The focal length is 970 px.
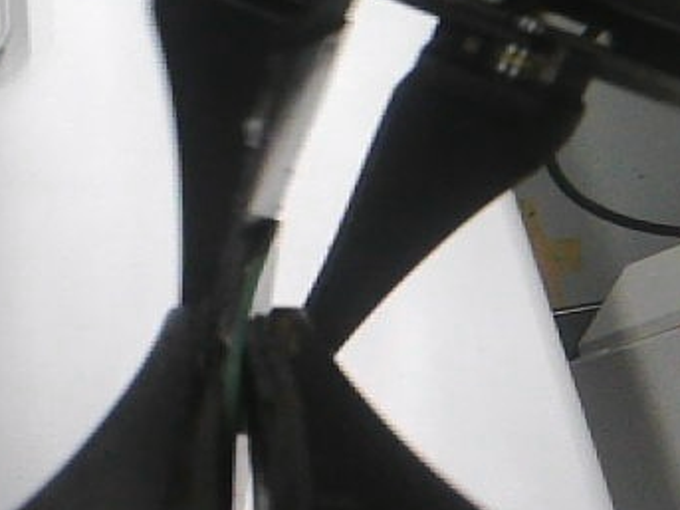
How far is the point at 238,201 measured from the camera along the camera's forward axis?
0.144 meters

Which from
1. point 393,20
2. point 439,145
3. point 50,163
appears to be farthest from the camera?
point 393,20

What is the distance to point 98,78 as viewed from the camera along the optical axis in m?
0.367

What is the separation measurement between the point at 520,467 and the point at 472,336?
4.4 centimetres

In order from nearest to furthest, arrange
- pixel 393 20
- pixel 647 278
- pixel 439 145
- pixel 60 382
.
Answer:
pixel 439 145
pixel 60 382
pixel 393 20
pixel 647 278

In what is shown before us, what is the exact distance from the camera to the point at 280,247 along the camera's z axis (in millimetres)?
350

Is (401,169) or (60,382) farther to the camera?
(60,382)

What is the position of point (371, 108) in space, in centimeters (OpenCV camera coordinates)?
(1.2, -5.6, 37.4)

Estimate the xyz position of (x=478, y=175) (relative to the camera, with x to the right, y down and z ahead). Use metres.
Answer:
(0.019, -0.011, 0.140)

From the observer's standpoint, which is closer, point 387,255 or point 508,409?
point 387,255

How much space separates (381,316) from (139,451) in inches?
10.46

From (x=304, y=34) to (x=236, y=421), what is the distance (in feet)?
0.175

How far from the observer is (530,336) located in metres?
0.348

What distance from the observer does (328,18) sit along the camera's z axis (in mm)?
136

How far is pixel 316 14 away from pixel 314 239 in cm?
22.2

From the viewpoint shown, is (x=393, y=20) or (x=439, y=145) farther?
(x=393, y=20)

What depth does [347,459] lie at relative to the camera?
0.265 feet

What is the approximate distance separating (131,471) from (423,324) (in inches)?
10.69

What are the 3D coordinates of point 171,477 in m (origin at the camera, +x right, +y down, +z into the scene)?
(-0.013, 0.017, 0.077)

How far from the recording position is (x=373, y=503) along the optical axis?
0.074 m

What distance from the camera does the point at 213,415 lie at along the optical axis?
8.9 centimetres

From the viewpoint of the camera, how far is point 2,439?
31.7 cm

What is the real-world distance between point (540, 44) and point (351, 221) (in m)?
0.038
